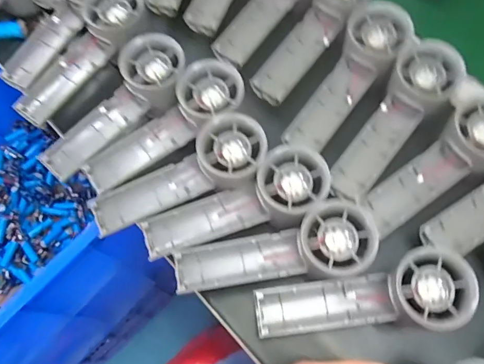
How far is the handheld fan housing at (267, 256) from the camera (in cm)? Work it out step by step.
Endpoints: (174, 256), (379, 235)
Physical span ≈ 16.6 cm
Span in pixels = √((379 - 174)² + (256 - 235)²) = 206 px
Focal length ≈ 390 px
Distance from the camera = focal length × physical span / span in pixels = 390 × 16.6 / 206 = 31.4 cm
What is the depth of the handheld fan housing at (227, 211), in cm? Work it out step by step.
Endpoints: (150, 259), (325, 160)
Physical span ≈ 17.0 cm
Span in pixels = √((325 - 150)² + (259 - 160)²) = 201 px
Distance from the camera = focal length × physical span / span in pixels = 390 × 17.0 / 201 = 33.0 cm
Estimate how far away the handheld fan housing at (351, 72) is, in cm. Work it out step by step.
Endpoints: (398, 5), (291, 144)
Physical span ≈ 16.1 cm
Span in pixels = √((398 - 291)² + (144 - 5)²) = 175 px
Distance from the camera = focal length × physical span / span in pixels = 390 × 16.1 / 175 = 35.9 cm
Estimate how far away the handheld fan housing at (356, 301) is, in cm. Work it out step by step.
Endpoints: (253, 297), (478, 287)
Physical span ≈ 17.6 cm
Span in pixels = √((478 - 253)² + (297 - 287)²) = 225 px
Distance from the camera = focal length × physical span / span in pixels = 390 × 17.6 / 225 = 30.5 cm
